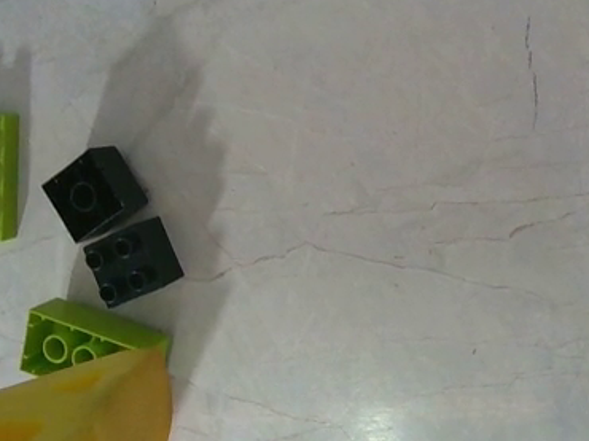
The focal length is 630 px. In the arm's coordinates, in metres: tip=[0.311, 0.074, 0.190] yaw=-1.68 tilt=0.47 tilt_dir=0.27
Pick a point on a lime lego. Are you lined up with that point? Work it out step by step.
Lime lego: at (80, 336)
Going straight down, the gripper lands at: (459, 218)
Offset right in the image ≈ -0.179 m
Offset up in the image ≈ -0.058 m
Image right, in the arm's axes = (cos(yaw), sin(yaw)) = (cos(-1.68), sin(-1.68)) = (-0.109, -0.994)
Image up, in the arm's axes = (-sin(yaw), cos(yaw)) = (0.994, -0.109)
Move = offset right * image right + offset up * image up = -0.179 * (-0.109, -0.994) + (-0.058) * (0.994, -0.109) = (-0.038, 0.184) m
Target = tip + move = (0.311, 0.074) + (-0.038, 0.184) = (0.273, 0.258) m
Distance to move = sqrt((-0.038)^2 + 0.184^2) = 0.188 m
Lined up (within 0.02 m)? 0.188 >= 0.02, so no
